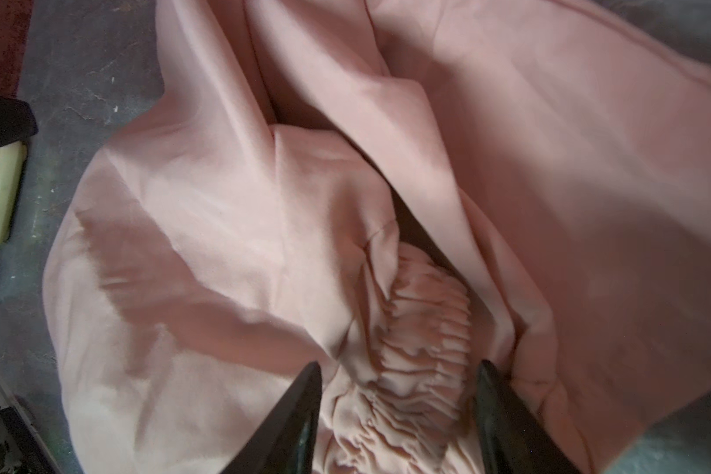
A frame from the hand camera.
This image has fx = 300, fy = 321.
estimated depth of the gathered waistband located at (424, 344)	98 millimetres
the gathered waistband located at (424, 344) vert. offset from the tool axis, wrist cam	7 millimetres up
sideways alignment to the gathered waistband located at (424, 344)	11 millimetres to the right
